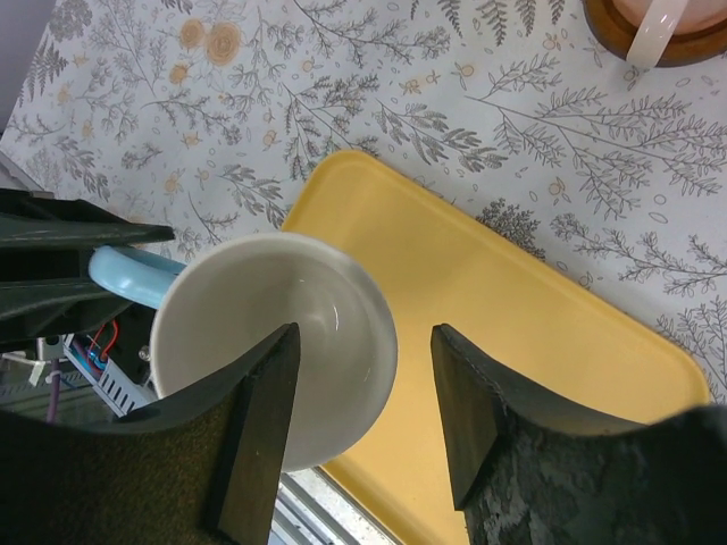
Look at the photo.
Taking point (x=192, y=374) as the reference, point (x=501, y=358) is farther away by 147 millimeters.
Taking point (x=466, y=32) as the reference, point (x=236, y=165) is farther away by 74 millimeters.
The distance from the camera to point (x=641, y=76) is 278 millimeters.
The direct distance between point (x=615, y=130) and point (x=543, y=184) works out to 54 millimeters.
